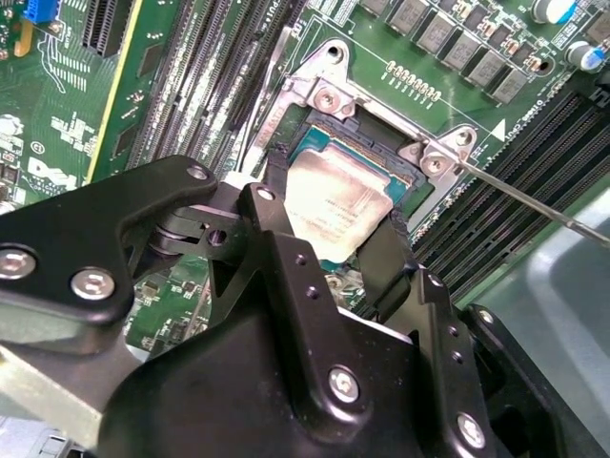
How much is the distance from the cpu near (335,200) to the thin locking lever near (535,202)? I need it in centimetres. No need to be exact. Number only. 6
Find the depth of the cpu near (335,200). I need it in centimetres. No need to be exact. Number only. 14
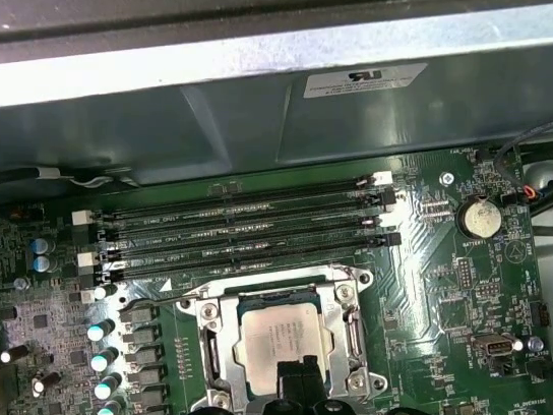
How much is the distance from the cpu cover near (344,323) to the surface at (548,257)? I need it in centimetres. No need to be exact. Number only. 13
Find the depth of the cpu cover near (344,323). I need it in centimetres. No need to be exact. Number only. 20
